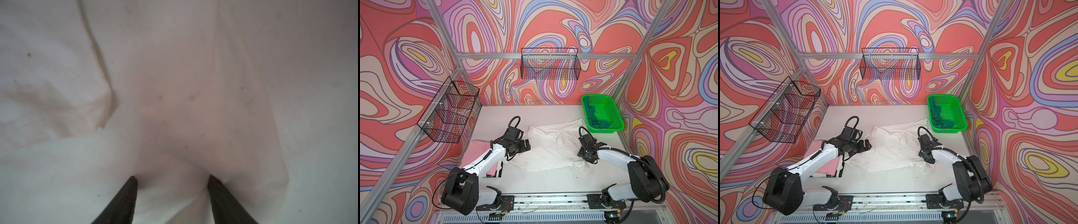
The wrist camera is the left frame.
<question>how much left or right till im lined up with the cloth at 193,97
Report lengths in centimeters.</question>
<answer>right: 1.7 cm</answer>
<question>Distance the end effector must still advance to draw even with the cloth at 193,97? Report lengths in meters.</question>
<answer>0.023 m</answer>
